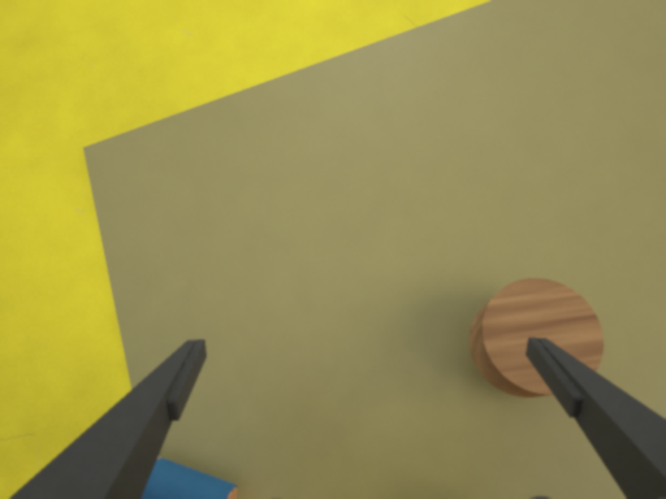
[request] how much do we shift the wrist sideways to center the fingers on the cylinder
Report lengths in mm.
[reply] Right by 56 millimetres.
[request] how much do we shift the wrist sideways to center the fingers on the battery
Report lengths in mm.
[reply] Left by 58 millimetres.
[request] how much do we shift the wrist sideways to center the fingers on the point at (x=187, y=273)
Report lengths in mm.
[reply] Left by 69 millimetres.
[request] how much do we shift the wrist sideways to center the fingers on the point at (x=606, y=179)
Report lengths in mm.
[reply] Right by 103 millimetres.
